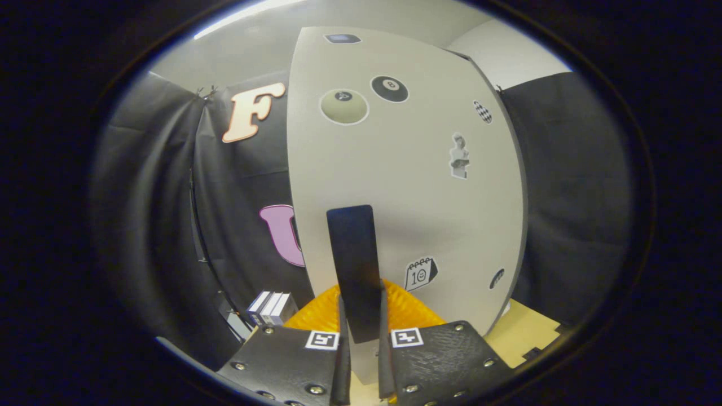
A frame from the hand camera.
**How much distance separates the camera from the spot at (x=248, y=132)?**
60.5 centimetres

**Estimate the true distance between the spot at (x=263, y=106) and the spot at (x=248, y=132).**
15.2 centimetres

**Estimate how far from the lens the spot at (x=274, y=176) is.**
64.5 centimetres

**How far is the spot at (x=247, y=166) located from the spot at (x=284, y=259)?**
45.2 centimetres

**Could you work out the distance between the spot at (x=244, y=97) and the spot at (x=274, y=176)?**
51.4 centimetres

